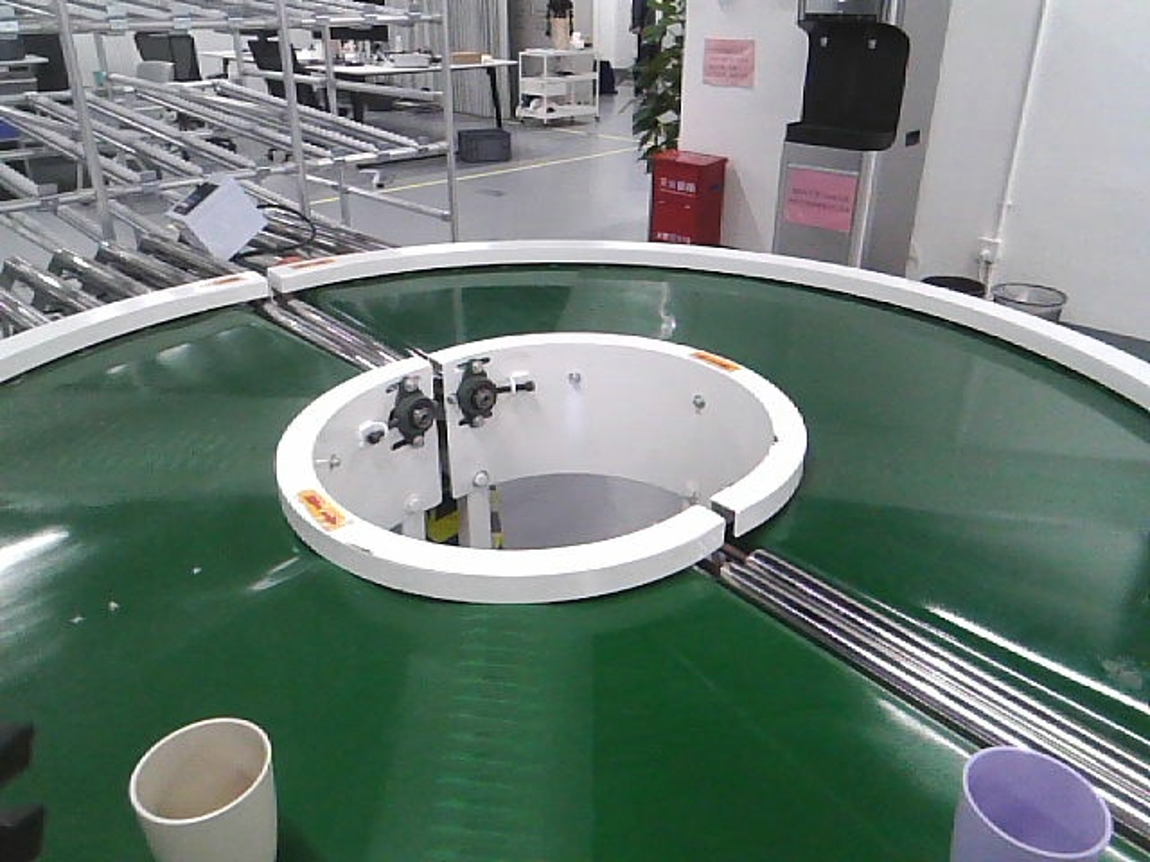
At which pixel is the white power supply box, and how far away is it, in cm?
(223, 214), 200.5 cm
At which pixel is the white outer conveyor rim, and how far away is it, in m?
(663, 263), 1.795 m
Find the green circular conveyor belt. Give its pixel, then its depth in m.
(969, 469), 1.080 m
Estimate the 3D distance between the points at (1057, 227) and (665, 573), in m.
3.104
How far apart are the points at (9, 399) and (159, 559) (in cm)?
53.6
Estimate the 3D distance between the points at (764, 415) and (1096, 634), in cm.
45.8
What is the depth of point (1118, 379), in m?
1.245
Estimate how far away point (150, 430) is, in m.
1.178
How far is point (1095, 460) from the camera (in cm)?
109.2
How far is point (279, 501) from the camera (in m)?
0.975
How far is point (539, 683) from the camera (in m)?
0.738
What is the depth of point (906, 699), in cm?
73.6
